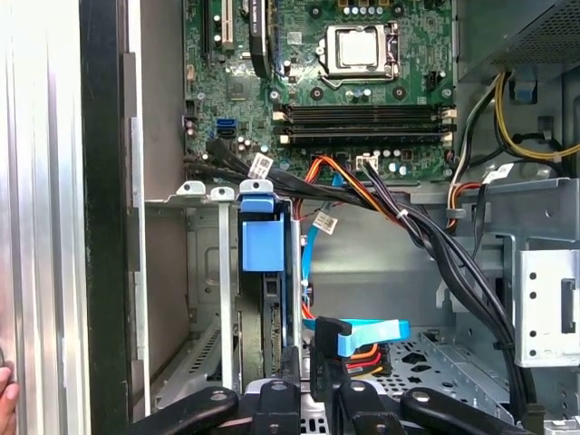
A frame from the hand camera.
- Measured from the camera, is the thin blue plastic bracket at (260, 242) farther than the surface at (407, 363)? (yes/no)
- no
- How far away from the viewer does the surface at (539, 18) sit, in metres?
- ~0.227 metres
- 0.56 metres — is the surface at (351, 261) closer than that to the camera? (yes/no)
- yes
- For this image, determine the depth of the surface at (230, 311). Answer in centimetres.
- ~19.2 centimetres
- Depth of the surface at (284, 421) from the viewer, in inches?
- ~3.5 inches
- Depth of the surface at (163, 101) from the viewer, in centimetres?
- ~26.8 centimetres
